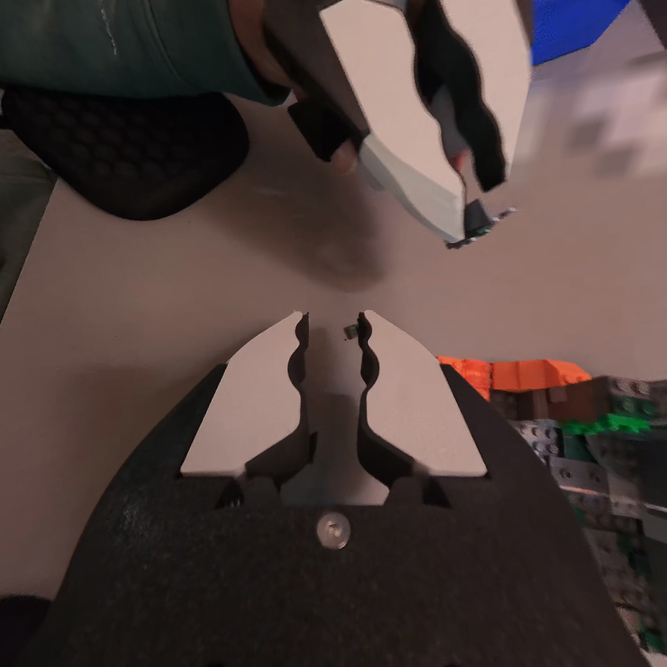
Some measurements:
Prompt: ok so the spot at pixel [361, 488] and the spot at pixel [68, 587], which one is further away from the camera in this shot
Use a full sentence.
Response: Of the two, the spot at pixel [361, 488] and the spot at pixel [68, 587], the farther is the spot at pixel [361, 488].

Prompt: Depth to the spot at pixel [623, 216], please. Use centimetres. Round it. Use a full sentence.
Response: The camera depth at the spot at pixel [623, 216] is 23 centimetres.

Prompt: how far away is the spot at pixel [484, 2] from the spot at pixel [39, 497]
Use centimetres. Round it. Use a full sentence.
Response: The estimated distance from the spot at pixel [484, 2] to the spot at pixel [39, 497] is 29 centimetres.

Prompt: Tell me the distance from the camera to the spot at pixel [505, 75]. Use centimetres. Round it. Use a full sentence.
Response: The spot at pixel [505, 75] sits 10 centimetres from the camera.

